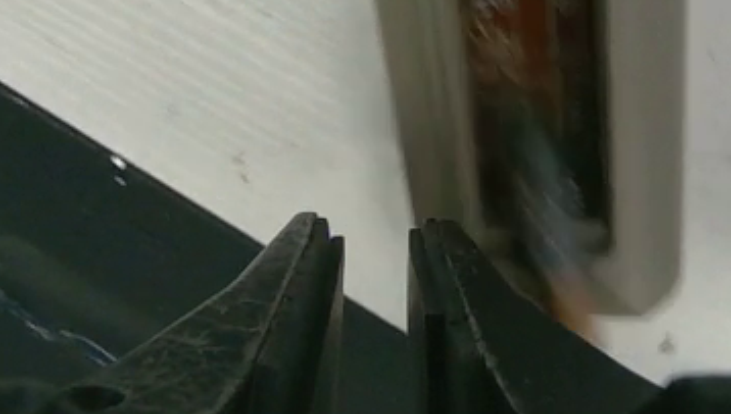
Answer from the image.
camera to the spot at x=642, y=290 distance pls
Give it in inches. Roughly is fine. about 6in
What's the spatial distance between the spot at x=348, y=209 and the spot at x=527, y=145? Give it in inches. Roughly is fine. about 2in
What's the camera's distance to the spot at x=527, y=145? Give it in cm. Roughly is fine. about 14cm
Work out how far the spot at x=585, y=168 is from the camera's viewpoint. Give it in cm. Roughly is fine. about 15cm
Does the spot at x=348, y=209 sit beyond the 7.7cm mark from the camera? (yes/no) yes
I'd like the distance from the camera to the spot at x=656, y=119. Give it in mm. about 143mm
